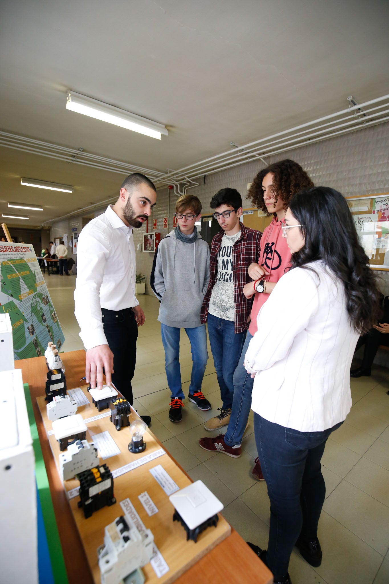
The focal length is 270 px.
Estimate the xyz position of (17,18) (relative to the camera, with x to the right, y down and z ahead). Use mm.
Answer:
(-1462, -2255, 2197)

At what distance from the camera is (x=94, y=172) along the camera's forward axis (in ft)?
21.8

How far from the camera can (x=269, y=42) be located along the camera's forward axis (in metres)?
2.33

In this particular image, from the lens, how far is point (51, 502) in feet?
2.17

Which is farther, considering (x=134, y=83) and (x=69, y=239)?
(x=69, y=239)

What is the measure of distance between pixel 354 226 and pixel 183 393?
226 cm

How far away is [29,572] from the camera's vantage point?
0.42 m

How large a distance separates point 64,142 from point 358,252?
5.75 meters

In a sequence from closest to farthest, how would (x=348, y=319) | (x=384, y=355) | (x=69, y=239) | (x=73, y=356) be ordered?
(x=348, y=319) < (x=73, y=356) < (x=384, y=355) < (x=69, y=239)

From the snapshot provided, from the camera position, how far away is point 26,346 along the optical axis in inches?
87.5

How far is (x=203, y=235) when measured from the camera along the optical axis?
6.25 m

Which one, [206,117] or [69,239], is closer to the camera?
[206,117]

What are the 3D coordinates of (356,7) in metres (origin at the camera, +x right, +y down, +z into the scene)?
(1.20, -2.10, 1.97)

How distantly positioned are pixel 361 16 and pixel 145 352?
3.89 meters

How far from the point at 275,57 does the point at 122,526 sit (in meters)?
3.44

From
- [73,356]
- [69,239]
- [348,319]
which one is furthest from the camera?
[69,239]

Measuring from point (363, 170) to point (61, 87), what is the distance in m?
3.96

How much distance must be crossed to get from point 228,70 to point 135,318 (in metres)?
2.68

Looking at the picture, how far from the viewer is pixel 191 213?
1.97m

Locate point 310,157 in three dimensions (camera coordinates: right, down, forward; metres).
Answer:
(1.80, -2.09, 4.14)

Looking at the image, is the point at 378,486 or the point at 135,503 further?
the point at 378,486

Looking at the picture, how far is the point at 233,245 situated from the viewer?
1806mm

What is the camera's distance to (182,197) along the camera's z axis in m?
1.94
